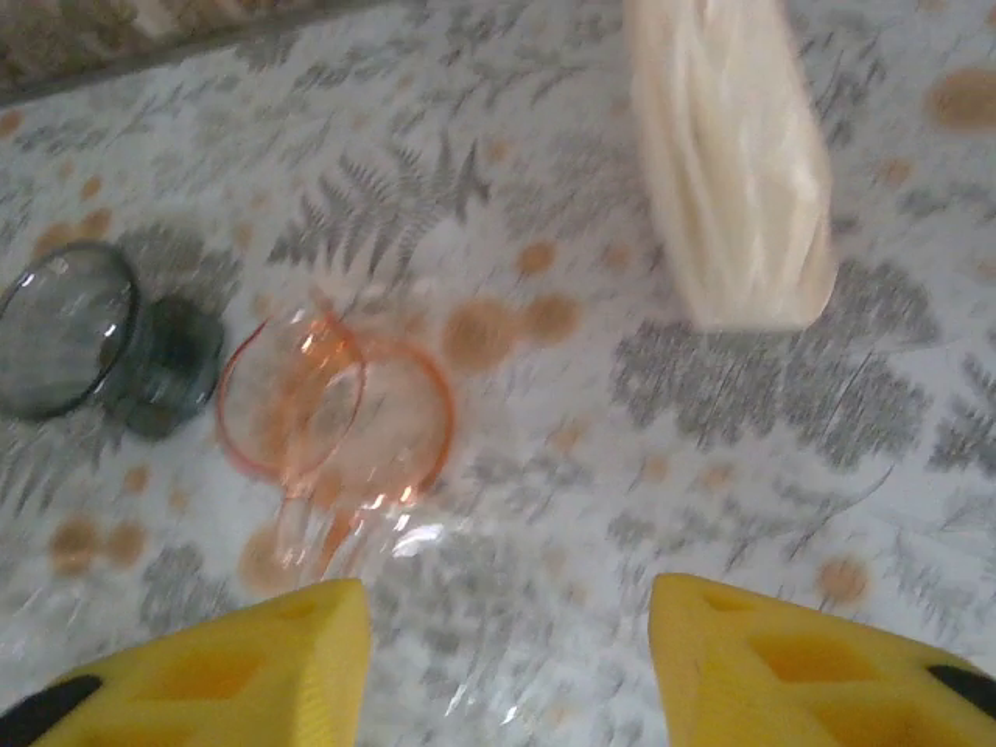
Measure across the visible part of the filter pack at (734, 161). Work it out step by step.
Physical size ≈ 6.9 cm
Endpoints: (644, 173), (826, 149)
Size in pixels = √((826 − 644)² + (173 − 149)²) = 184 px
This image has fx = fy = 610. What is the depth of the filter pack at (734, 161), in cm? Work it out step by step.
Distance = focal length × physical size / size in pixels = 610 × 6.9 / 184 = 22.9 cm
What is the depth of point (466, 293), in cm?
35.7
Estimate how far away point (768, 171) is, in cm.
23.5
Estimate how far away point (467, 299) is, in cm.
35.5
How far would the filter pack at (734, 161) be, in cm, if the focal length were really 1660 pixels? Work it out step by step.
Distance = focal length × physical size / size in pixels = 1660 × 6.9 / 184 = 62.2 cm
